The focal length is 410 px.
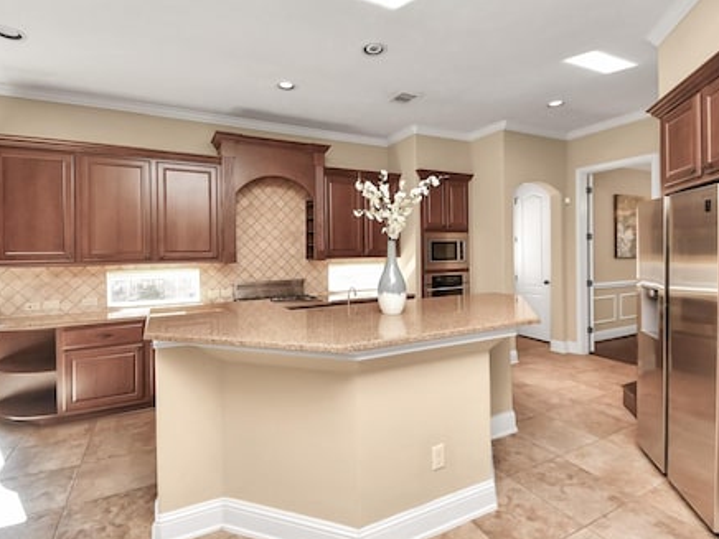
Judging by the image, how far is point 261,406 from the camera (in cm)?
208

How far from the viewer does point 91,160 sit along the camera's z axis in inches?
142

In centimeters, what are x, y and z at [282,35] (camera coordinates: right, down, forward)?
(-53, -162, 274)

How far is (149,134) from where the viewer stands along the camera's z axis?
4.05m

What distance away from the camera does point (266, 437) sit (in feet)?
6.88

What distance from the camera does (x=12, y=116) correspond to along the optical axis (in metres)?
3.54

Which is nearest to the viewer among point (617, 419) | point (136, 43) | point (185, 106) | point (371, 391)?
point (371, 391)

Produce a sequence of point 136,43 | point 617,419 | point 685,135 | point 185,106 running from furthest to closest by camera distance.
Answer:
point 185,106 > point 617,419 > point 136,43 > point 685,135

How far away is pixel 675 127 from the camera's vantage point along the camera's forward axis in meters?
2.44

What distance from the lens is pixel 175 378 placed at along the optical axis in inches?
81.1

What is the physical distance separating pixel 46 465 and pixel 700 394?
154 inches

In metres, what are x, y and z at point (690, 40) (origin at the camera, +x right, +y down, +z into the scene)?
(2.02, -1.40, 2.41)

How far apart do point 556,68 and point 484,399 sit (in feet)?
9.11

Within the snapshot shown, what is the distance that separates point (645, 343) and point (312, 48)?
3033 millimetres

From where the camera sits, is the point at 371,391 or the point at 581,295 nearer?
the point at 371,391

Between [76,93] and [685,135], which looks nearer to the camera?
[685,135]

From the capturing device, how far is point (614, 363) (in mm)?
4901

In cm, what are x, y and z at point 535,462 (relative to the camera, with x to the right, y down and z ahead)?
(114, 124, 275)

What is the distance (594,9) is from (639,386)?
8.11ft

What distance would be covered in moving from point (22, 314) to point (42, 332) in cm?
25

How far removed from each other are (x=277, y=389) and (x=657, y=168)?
4657mm

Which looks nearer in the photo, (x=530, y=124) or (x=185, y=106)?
(x=185, y=106)

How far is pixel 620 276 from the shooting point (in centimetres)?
598
